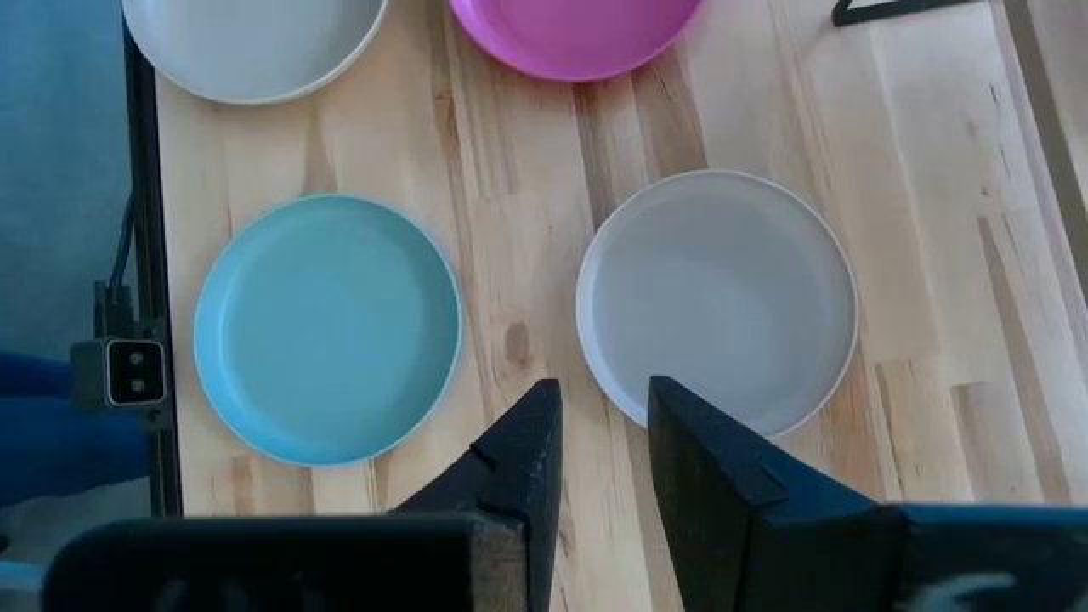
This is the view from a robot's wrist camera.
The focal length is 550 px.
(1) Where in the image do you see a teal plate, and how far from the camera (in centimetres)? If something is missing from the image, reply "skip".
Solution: 327,327, 39.3 cm
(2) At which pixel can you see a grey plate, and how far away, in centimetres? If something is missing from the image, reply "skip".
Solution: 718,305, 38.6 cm
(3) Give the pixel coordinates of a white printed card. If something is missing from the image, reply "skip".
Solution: skip
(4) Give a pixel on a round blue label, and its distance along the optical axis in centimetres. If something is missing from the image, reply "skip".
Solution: skip
